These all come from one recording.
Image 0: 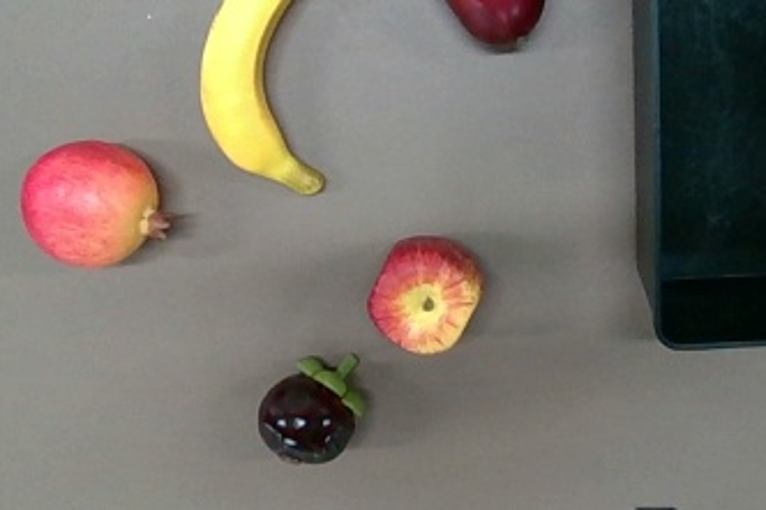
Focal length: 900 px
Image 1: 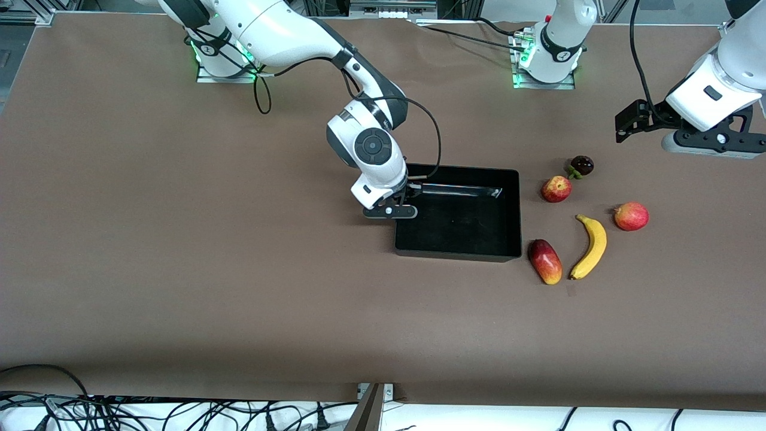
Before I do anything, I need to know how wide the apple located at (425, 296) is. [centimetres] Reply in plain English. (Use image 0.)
About 6.0 centimeters across.
